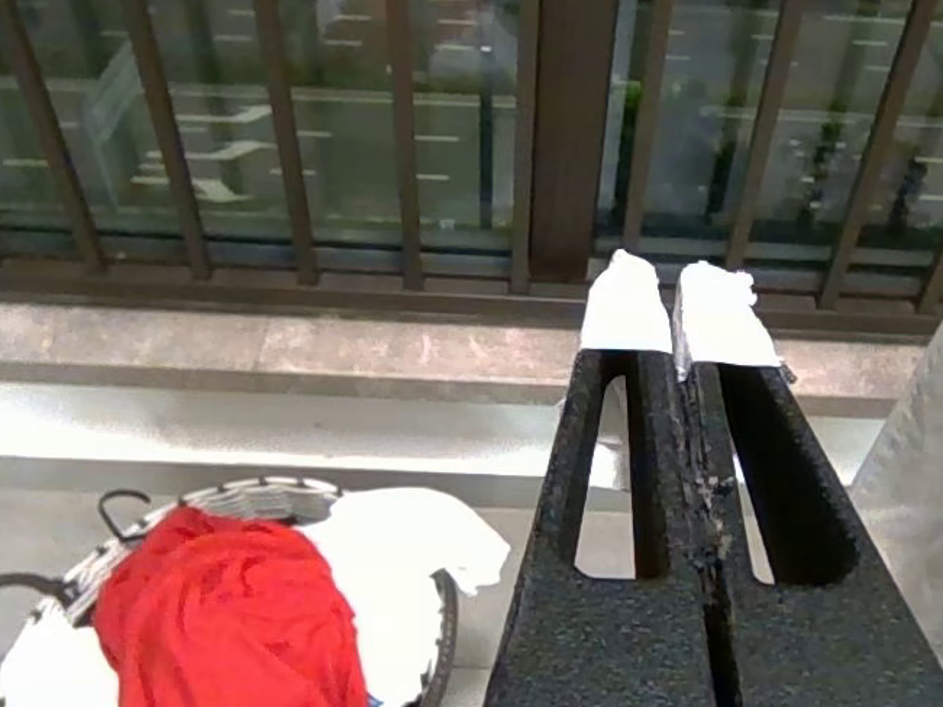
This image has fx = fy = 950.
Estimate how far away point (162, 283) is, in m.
1.19
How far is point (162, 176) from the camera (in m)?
1.12
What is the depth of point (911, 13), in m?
0.97
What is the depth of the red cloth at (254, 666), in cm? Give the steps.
Actual span: about 19.5 cm
Opposite edges: (118, 676), (358, 659)
Span in the image = sqrt((358 - 118)^2 + (676 - 659)^2) = 241 px
Depth = focal length * actual span / span in the image = 950 * 19.5 / 241 = 76.9 cm
